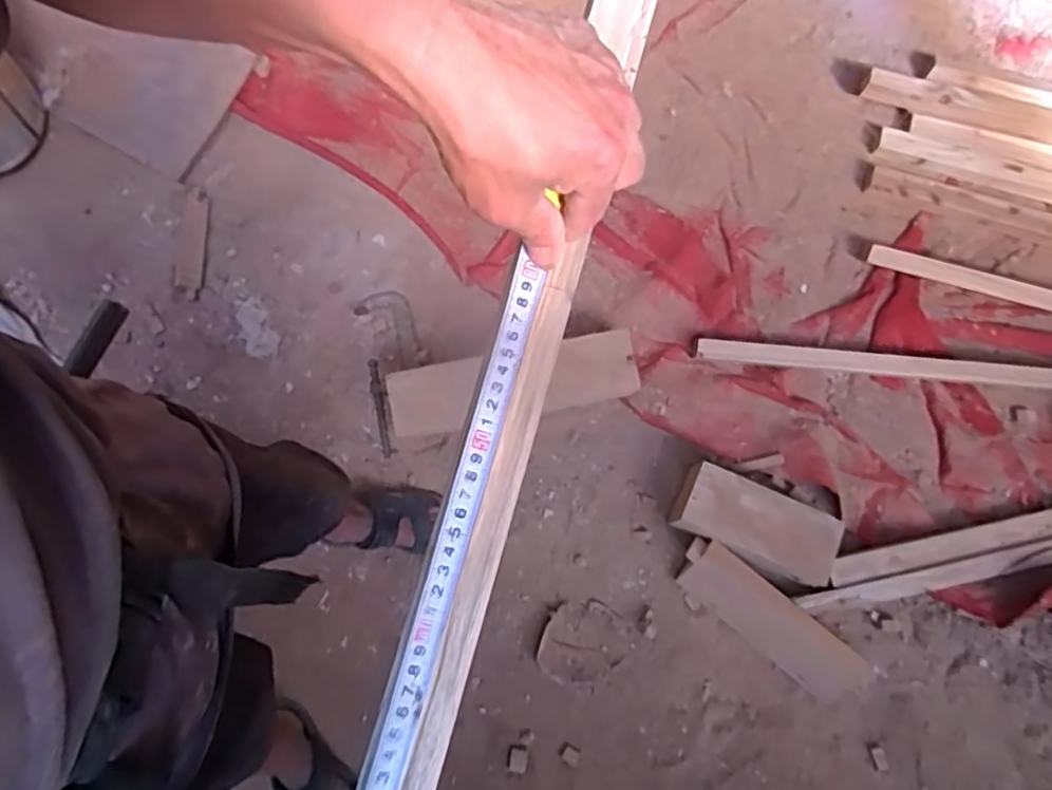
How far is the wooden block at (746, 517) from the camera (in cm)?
117.4
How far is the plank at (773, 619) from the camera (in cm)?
114.7
